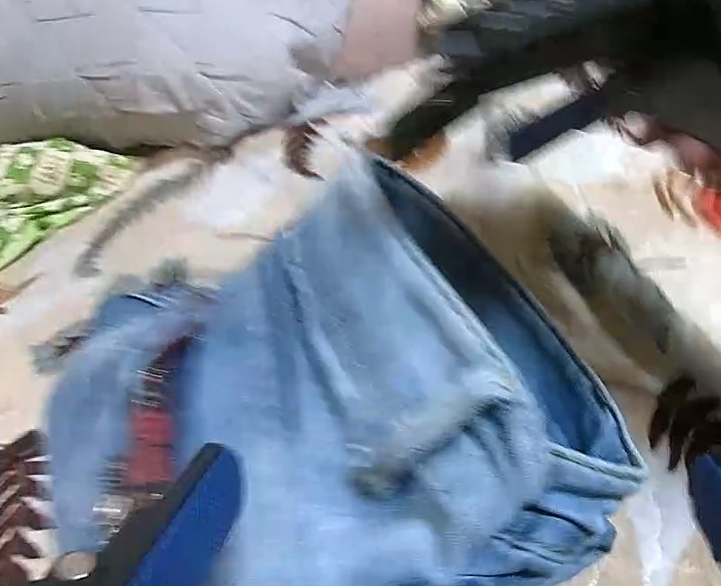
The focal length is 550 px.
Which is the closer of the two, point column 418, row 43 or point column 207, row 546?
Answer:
point column 207, row 546
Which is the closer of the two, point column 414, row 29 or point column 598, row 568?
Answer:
point column 598, row 568
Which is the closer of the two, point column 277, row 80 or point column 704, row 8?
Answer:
point column 704, row 8
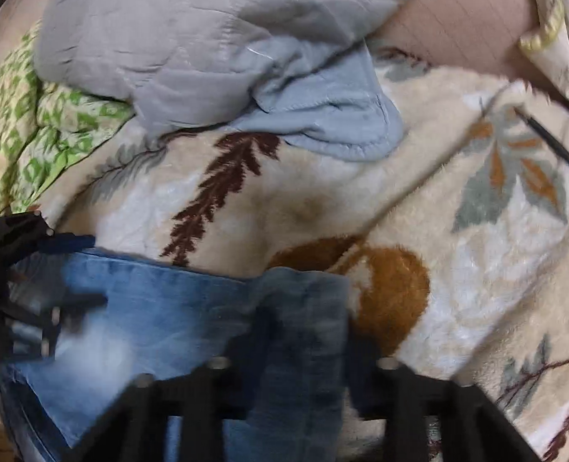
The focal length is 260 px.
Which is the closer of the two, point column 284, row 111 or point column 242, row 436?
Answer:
point column 242, row 436
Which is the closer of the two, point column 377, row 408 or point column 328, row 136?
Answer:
point column 377, row 408
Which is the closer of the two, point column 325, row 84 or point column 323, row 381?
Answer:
point column 323, row 381
